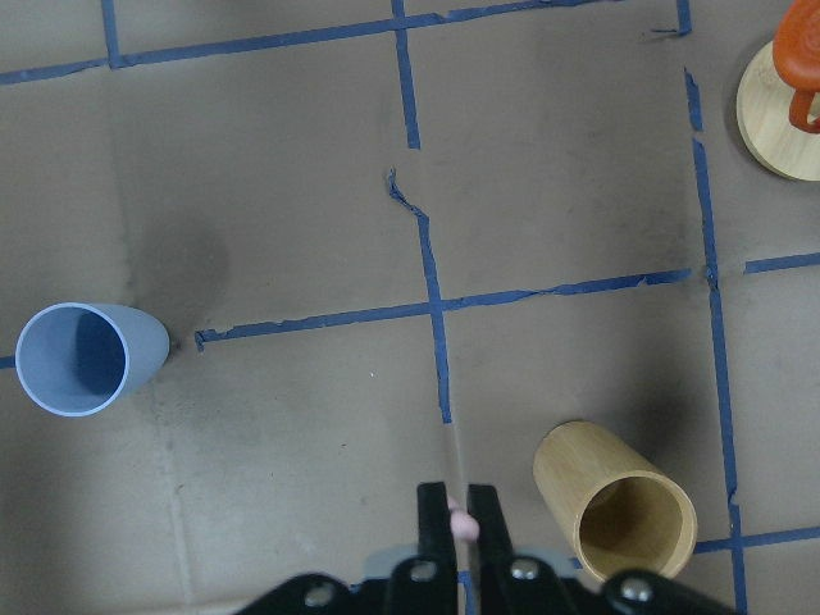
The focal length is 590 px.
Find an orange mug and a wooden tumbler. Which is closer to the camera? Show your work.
Orange mug: at (798, 32), depth ≈ 36.1 cm
Wooden tumbler: at (622, 513), depth ≈ 47.0 cm
Depths: 36.1 < 47.0
Answer: orange mug
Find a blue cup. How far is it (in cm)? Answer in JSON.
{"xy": [83, 355], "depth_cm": 47.1}
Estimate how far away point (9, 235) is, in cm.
50.4
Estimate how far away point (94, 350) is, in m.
0.48
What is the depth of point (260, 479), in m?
0.51
